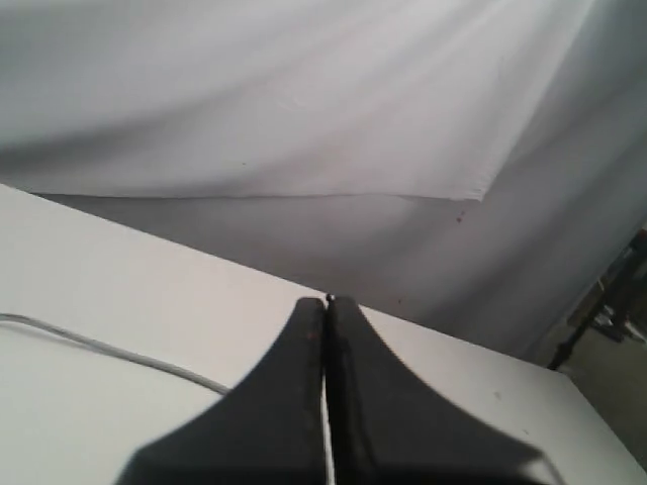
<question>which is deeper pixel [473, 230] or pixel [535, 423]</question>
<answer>Pixel [473, 230].</answer>
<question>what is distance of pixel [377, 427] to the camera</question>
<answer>0.063m, roughly.</answer>
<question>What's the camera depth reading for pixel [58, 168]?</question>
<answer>Somewhere near 0.843m.</answer>
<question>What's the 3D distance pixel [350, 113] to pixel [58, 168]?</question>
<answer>Estimated: 0.509m.</answer>
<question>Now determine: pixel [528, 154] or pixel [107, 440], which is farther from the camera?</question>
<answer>The farther one is pixel [528, 154].</answer>
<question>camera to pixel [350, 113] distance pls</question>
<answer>That's 0.904m.</answer>
